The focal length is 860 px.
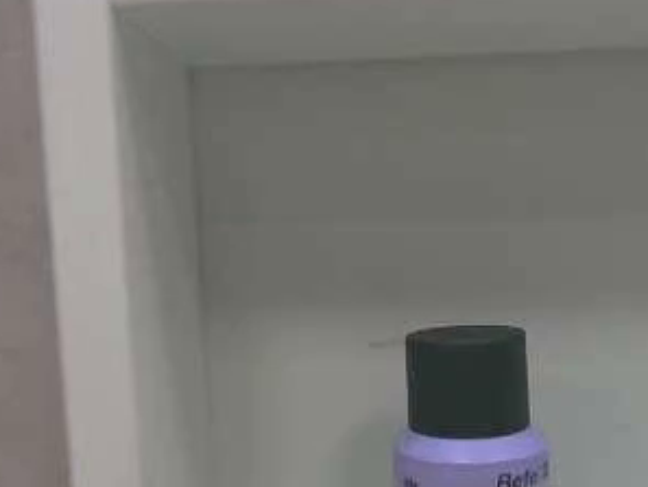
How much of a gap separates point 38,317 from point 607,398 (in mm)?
198

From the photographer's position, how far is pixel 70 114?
19.9 cm

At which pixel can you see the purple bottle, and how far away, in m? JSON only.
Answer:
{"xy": [470, 474], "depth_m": 0.220}

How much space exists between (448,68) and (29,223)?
0.151 metres

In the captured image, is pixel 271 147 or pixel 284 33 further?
pixel 271 147

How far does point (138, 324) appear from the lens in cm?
21.0

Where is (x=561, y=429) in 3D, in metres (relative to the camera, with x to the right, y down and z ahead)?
(0.081, 0.063, 0.284)

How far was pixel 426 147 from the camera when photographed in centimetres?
28.3

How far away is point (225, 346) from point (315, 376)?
3.2 centimetres

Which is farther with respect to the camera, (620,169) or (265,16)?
(620,169)

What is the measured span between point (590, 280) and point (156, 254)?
0.144 metres

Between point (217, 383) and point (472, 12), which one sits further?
point (217, 383)

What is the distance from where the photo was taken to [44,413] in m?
0.297

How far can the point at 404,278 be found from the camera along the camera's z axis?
0.937ft

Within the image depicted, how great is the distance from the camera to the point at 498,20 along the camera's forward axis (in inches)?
9.21

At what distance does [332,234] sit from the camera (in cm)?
28.6

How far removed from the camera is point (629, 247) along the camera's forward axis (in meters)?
0.281

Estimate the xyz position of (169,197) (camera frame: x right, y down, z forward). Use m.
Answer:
(-0.044, -0.013, 0.247)
